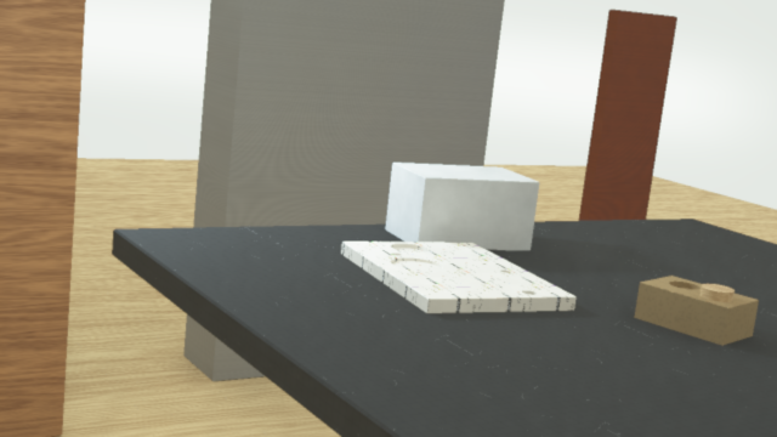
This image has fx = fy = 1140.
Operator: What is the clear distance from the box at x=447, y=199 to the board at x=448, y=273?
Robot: 1.9 cm
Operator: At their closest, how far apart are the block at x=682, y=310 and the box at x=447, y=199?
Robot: 23.3 cm
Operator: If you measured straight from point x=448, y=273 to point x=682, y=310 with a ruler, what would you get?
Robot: 22.4 cm
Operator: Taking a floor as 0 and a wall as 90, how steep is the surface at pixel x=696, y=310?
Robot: 90°
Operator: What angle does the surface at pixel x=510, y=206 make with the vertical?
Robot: 0°
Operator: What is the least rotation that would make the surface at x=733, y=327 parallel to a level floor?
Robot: 90°
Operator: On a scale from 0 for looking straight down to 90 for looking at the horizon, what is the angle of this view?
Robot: 79°
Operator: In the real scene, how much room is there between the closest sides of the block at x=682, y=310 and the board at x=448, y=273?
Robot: 5.7 cm
